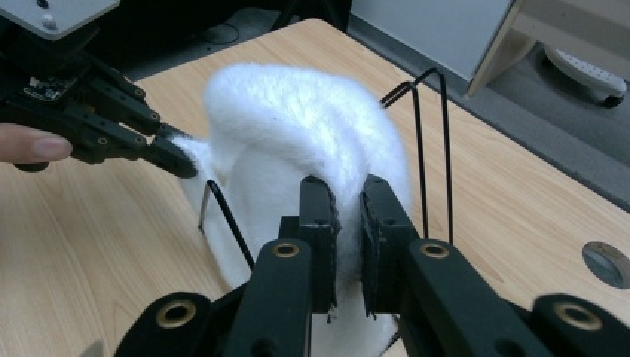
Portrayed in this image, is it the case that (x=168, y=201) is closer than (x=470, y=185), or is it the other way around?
(x=168, y=201)

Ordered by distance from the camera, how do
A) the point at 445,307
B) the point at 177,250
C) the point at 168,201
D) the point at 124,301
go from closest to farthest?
the point at 445,307 → the point at 124,301 → the point at 177,250 → the point at 168,201

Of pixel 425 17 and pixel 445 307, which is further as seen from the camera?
pixel 425 17

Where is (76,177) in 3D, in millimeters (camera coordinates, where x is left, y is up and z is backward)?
(258, 1, -348)

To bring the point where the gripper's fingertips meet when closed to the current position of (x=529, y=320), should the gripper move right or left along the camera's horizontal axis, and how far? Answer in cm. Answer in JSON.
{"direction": "right", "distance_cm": 2.9}

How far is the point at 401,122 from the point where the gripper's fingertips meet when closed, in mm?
347

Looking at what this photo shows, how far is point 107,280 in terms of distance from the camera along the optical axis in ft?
0.93

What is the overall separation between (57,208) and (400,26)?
154.2 centimetres

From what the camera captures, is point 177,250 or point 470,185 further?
point 470,185

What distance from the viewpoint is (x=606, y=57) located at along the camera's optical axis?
3.374ft

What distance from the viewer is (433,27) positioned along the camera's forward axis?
1385 mm

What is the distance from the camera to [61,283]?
0.919ft

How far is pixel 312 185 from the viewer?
0.10m

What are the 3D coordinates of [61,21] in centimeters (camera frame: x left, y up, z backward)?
(13.0, 8.0, -16.4)

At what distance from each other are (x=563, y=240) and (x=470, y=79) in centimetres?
122.7

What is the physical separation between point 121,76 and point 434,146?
0.34 metres

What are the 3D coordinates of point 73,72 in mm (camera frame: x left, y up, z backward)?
(156, 69, -207)

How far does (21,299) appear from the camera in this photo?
27.0 cm

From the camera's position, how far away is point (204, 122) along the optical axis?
16.14 inches

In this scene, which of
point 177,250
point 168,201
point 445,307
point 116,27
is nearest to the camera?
point 445,307

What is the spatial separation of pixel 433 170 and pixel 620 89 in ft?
5.12

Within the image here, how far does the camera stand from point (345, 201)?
0.329 ft

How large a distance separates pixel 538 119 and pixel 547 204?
1.24 m

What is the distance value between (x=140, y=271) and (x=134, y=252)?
22 mm

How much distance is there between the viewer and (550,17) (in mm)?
1083

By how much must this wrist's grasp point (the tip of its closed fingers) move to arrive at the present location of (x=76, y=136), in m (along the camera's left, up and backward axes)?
(0.152, 0.032, -0.081)

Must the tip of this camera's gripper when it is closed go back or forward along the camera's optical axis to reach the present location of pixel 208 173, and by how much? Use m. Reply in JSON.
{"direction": "forward", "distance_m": 0.123}
